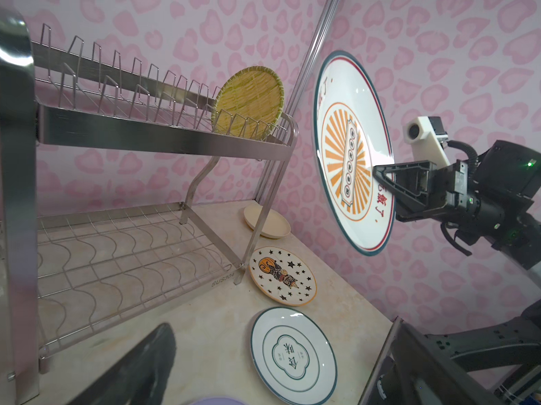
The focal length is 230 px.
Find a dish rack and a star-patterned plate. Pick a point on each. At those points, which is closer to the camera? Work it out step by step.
Dish rack: at (95, 266), depth ~ 48.2 cm
Star-patterned plate: at (283, 277), depth ~ 68.9 cm
Compare the depths: 48.2 < 68.9
Answer: dish rack
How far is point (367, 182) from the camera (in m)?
0.29
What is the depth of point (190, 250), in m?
0.64
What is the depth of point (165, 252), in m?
0.59
